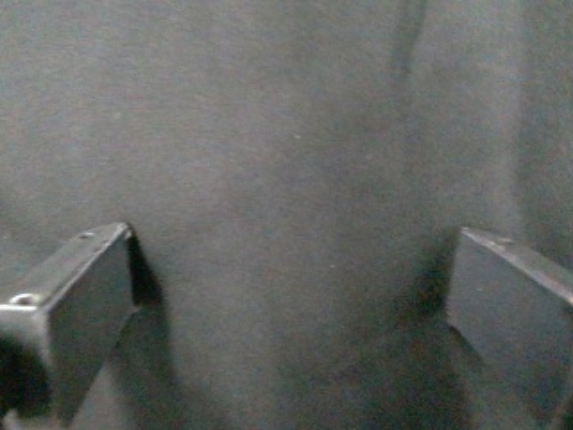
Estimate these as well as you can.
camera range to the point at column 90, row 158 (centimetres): 11.2
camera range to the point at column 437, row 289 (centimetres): 11.5
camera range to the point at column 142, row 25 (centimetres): 12.1
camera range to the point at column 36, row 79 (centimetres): 11.6
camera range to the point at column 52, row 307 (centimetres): 5.8
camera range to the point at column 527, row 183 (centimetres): 11.8
